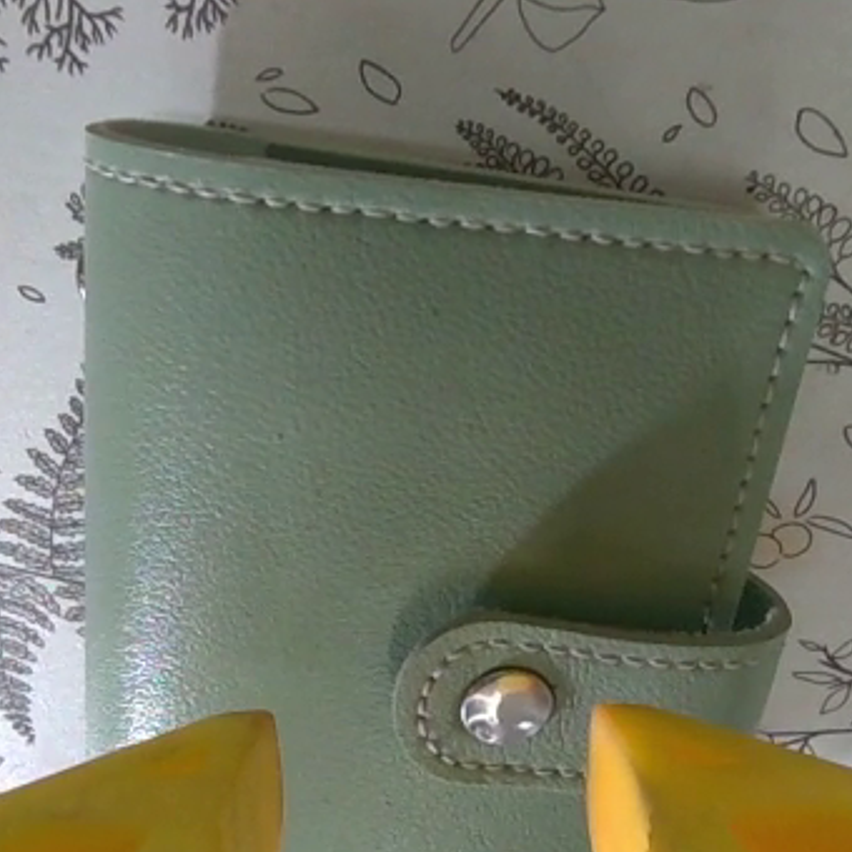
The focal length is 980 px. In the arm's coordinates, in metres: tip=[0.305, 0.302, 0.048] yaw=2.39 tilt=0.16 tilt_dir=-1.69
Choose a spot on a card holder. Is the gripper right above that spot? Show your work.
Card holder: at (417, 409)
Spot straight below the gripper: (441, 701)
Gap right in the picture ≈ -0.003 m
Gap up in the picture ≈ 0.031 m
Picture right, in the arm's axes = (cos(yaw), sin(yaw)) = (cos(2.39), sin(2.39)) = (-0.731, 0.683)
Picture up, in the arm's axes = (-sin(yaw), cos(yaw)) = (-0.683, -0.731)
Move = gap right × picture right + gap up × picture up = -0.003 × (-0.731, 0.683) + 0.031 × (-0.683, -0.731) = (-0.019, -0.025) m
Goal = tip + move = (0.305, 0.302) + (-0.019, -0.025) = (0.286, 0.277) m
Length of the move = √((-0.019)² + (-0.025)²) = 0.031 m
Lined up (within 0.02 m)? 0.031 ≥ 0.02, so no
